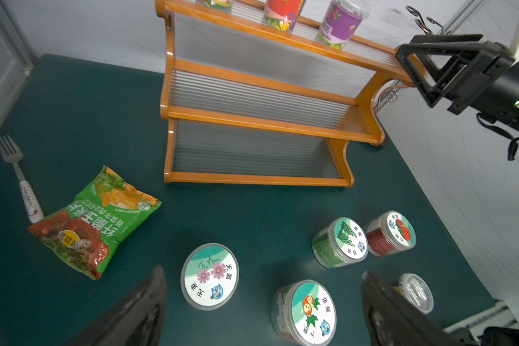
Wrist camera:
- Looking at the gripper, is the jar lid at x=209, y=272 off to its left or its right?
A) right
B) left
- B
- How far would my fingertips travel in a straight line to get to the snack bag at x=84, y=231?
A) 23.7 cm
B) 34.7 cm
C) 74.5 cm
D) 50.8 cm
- B
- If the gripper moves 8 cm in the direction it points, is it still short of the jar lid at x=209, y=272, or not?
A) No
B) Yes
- B
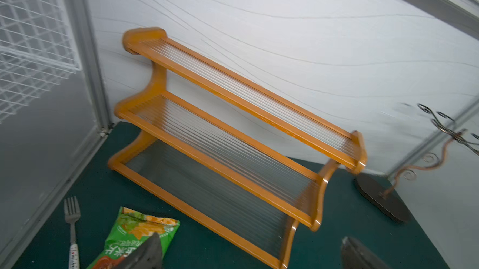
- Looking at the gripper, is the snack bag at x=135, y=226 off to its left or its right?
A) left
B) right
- A
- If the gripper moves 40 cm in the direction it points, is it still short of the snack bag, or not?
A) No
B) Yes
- A
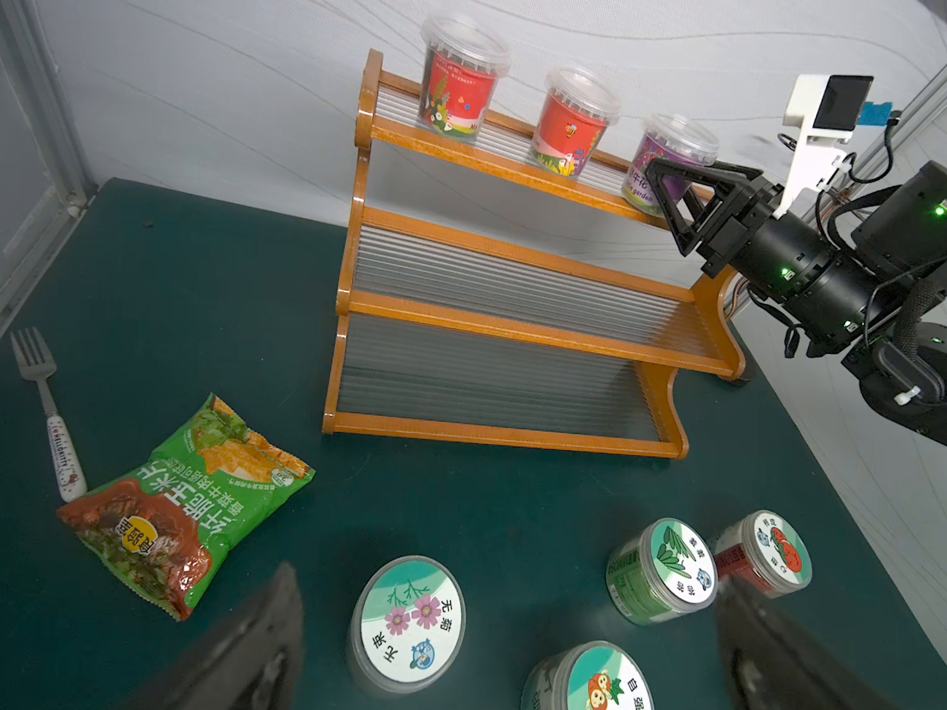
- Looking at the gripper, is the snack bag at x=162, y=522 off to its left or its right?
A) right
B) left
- B
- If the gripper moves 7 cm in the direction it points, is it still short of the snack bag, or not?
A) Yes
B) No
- A
